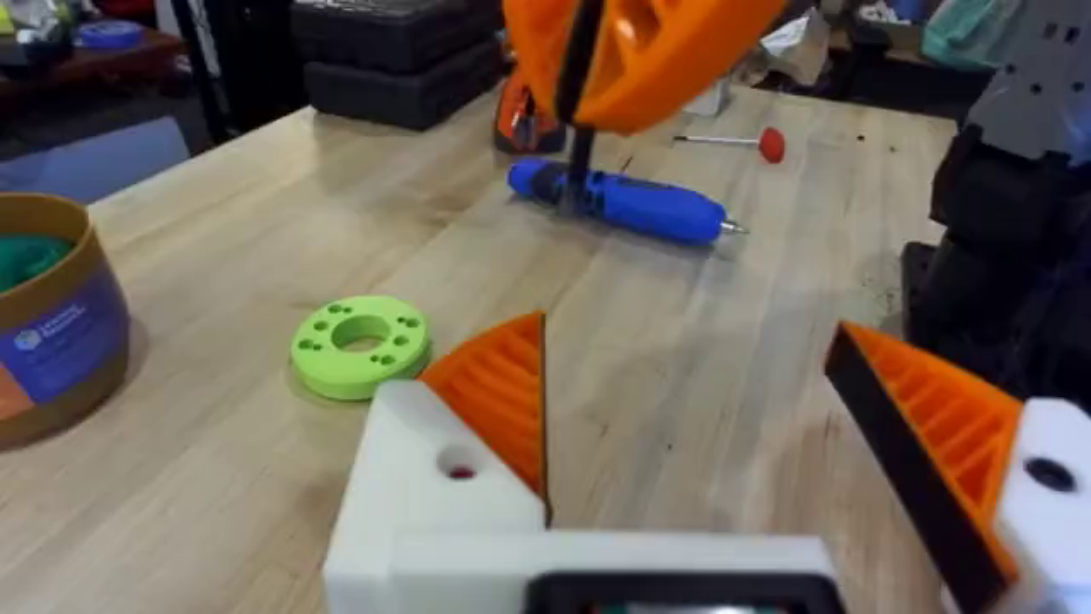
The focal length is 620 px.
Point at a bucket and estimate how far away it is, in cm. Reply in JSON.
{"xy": [62, 309], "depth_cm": 33.3}
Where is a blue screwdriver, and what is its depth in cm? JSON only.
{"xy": [660, 210], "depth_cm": 53.0}
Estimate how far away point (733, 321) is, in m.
0.47
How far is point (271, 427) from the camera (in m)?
0.37
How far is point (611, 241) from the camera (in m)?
0.55
